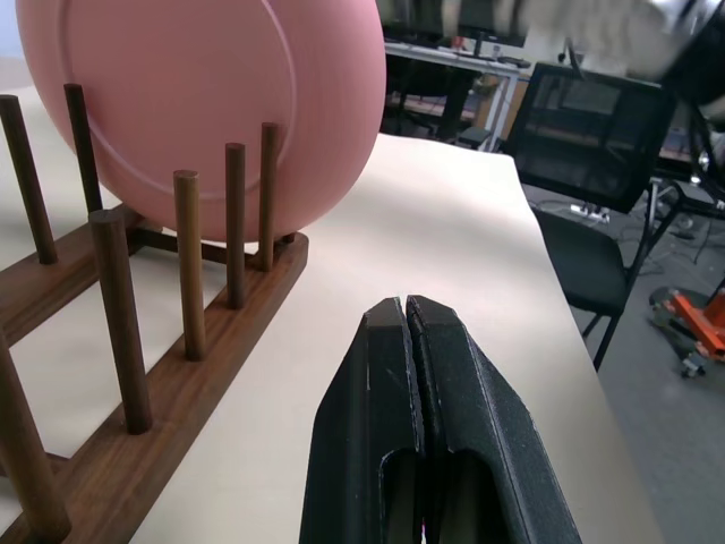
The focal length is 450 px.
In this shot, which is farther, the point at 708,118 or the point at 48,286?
the point at 708,118

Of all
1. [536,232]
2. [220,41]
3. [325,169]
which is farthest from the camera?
[536,232]

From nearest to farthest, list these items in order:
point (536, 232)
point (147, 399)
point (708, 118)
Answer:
1. point (147, 399)
2. point (708, 118)
3. point (536, 232)

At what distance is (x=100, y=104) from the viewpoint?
0.227m

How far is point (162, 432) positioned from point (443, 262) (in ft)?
0.752

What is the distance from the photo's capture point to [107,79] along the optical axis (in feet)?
0.720

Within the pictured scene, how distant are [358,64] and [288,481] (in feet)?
0.576

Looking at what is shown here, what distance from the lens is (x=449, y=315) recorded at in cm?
8.4

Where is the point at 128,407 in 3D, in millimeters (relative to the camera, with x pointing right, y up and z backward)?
(-75, -43, -142)

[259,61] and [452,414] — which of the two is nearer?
[452,414]

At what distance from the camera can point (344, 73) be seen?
0.655 ft

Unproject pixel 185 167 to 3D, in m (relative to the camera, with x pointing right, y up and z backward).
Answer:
(-0.095, 0.057, -0.237)

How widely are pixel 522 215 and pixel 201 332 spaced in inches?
13.99

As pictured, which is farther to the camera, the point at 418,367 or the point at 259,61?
the point at 259,61

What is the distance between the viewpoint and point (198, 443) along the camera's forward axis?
17.1 cm

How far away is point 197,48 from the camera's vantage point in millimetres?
203

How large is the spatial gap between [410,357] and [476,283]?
0.248 meters

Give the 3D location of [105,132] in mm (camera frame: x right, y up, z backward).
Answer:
(-136, 75, -234)

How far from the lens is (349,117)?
213 mm

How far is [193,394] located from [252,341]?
0.169 feet

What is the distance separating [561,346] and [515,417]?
0.223 meters

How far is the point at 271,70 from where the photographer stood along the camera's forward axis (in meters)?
0.201

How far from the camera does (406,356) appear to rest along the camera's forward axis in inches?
2.85
